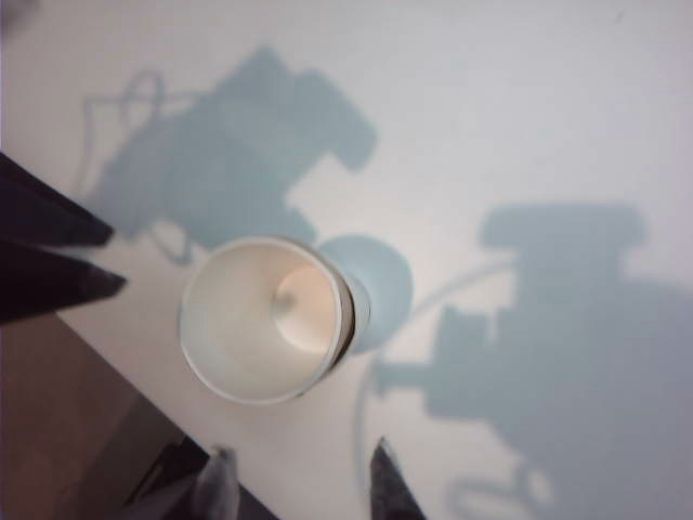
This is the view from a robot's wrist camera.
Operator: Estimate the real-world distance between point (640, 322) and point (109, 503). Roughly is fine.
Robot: 130 centimetres.
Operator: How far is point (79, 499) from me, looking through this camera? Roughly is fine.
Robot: 121 centimetres.
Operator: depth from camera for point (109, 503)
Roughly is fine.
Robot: 119 centimetres.
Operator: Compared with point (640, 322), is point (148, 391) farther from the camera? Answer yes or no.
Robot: Yes.
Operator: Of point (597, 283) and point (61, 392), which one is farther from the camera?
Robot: Point (61, 392).
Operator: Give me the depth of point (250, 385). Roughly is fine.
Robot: 23 centimetres.
